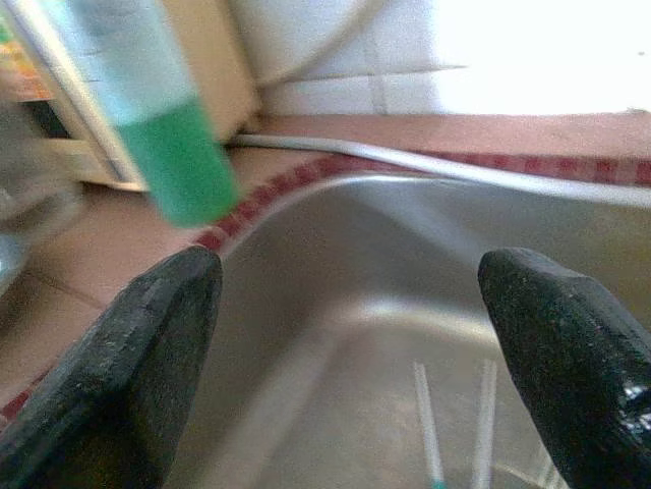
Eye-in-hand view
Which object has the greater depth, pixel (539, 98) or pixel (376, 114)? Pixel (376, 114)
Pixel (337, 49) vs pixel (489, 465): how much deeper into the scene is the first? 88 mm
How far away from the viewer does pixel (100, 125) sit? 293 mm
